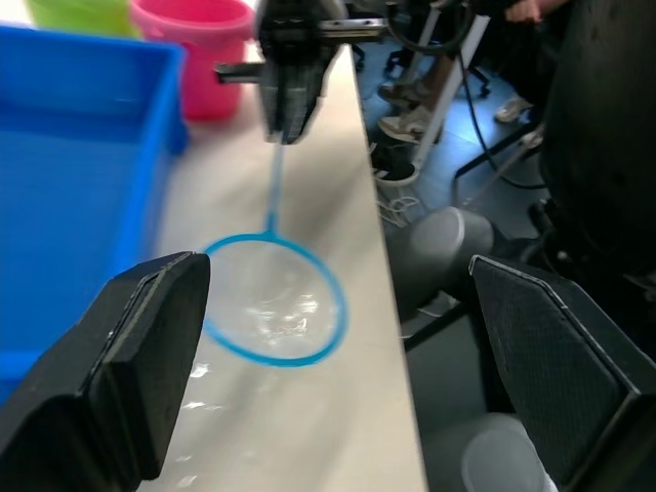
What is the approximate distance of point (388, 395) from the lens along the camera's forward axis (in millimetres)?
242

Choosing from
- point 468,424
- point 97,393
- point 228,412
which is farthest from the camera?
point 468,424

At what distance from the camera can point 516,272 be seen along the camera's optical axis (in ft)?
0.277

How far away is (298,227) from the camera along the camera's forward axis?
312mm

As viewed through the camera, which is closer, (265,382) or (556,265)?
(265,382)

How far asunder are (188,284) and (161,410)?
0.99 inches

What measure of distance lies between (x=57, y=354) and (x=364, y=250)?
0.262 metres

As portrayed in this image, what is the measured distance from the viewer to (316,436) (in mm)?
218

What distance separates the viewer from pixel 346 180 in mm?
363

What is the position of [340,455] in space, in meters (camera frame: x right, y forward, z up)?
(0.010, 0.213, -0.111)

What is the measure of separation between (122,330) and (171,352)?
13 mm

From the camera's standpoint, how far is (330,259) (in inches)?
11.78

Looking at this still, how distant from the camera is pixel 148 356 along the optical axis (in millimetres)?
64

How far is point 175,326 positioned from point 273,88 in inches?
8.06

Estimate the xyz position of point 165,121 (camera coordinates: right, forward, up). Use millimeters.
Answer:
(-94, 241, 74)

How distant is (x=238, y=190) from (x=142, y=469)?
27.3 centimetres

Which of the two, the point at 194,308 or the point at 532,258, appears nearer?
the point at 194,308

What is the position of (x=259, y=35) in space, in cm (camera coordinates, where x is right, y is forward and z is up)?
(-3.7, 23.9, 12.5)

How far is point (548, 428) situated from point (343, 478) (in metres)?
0.163

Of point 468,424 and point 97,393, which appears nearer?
point 97,393

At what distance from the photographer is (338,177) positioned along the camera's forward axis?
363 mm

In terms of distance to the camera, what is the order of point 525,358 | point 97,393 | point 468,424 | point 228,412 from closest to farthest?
1. point 97,393
2. point 525,358
3. point 228,412
4. point 468,424

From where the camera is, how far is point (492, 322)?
3.68 inches
